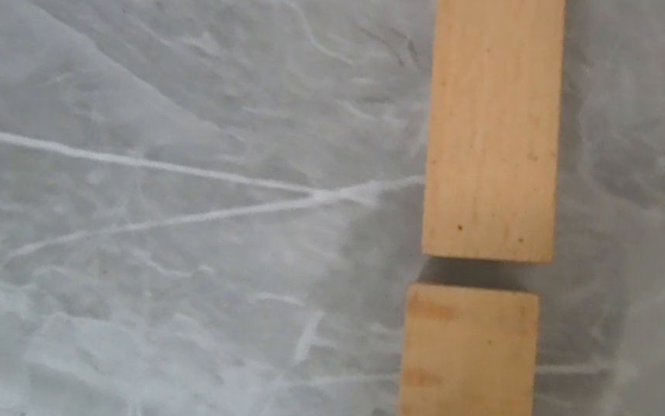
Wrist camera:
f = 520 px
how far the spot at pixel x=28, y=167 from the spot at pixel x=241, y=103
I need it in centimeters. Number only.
4.7
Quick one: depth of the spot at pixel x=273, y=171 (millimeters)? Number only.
119
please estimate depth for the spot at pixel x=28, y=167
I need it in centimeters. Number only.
13.1
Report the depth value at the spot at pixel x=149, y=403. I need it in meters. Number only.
0.120
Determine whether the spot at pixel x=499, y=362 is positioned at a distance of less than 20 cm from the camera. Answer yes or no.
yes
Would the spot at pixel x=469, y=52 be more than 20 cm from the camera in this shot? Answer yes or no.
no
